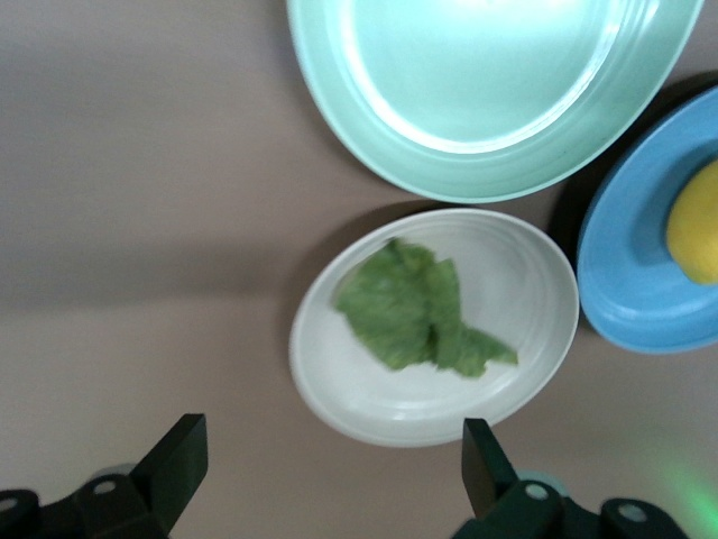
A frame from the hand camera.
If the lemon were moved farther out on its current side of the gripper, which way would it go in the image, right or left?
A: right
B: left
A
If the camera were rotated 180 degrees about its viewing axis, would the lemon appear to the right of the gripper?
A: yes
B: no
B
